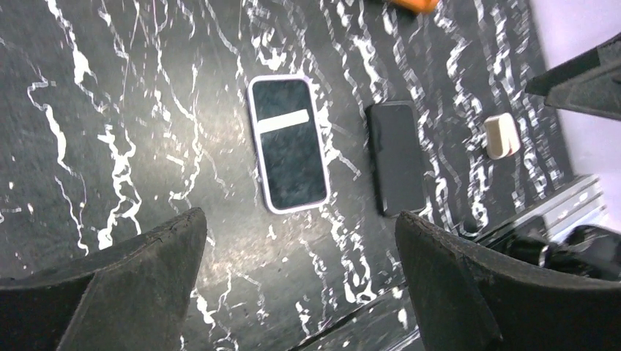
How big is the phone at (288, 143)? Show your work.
Real span ~ 15.3 cm
Edge pixels: (277, 75), (300, 210)
Span in the image = sqrt((300 - 277)**2 + (210 - 75)**2) = 137 px
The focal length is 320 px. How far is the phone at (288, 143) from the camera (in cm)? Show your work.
Distance from the camera = focal length * real span / span in the image = 320 * 15.3 / 137 = 35.7 cm
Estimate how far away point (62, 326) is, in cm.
6.2
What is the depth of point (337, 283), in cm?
38.3
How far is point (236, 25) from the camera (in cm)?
34.8
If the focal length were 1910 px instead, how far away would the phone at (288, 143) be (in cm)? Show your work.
Distance from the camera = focal length * real span / span in the image = 1910 * 15.3 / 137 = 213.3 cm
